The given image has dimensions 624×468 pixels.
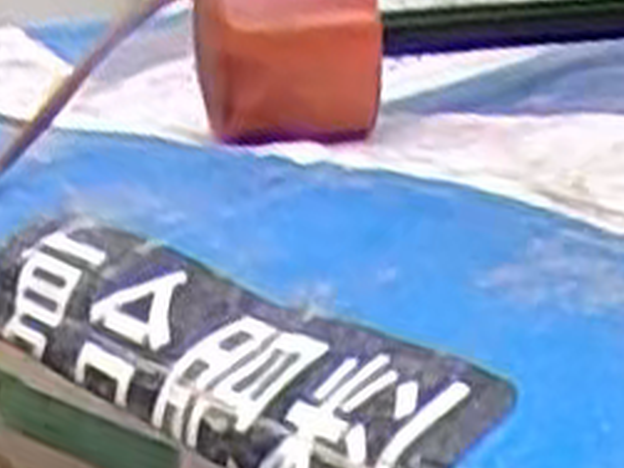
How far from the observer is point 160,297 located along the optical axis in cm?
25.0

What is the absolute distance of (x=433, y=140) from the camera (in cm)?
33.2

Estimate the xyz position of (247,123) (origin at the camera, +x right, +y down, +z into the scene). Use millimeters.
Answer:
(-12, -21, 321)

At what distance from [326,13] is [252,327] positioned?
0.107m

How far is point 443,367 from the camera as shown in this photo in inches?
7.94

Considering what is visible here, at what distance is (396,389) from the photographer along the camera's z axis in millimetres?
203

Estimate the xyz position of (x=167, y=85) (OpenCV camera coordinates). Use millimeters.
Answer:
(-36, -37, 422)

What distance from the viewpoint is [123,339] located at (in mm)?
249

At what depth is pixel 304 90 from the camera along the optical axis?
31.7 cm

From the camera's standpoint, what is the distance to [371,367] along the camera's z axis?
0.208m

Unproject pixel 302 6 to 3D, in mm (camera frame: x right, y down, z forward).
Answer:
(-2, -44, 329)

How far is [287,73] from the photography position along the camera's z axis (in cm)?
31.4

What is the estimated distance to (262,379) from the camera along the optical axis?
0.731 feet
